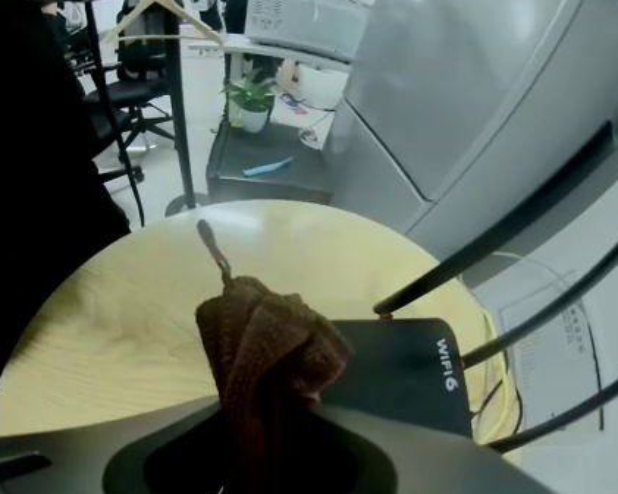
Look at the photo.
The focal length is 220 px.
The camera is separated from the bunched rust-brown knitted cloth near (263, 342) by 8.6cm.
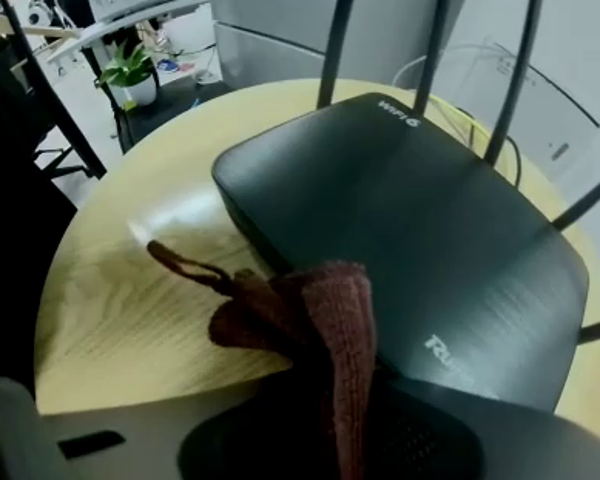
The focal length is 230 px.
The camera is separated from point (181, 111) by 64.1cm.
